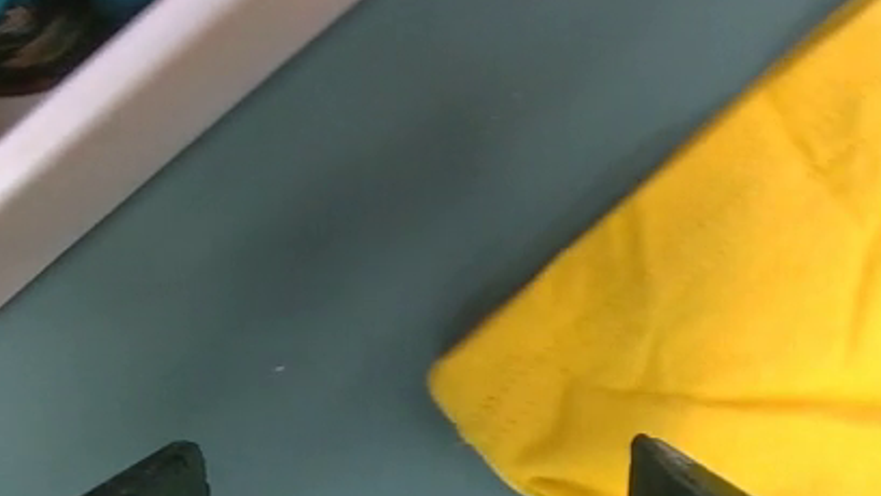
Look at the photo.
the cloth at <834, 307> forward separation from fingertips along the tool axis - 4 cm
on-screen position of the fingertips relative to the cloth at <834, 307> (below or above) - below
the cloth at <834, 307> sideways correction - right: 9 cm
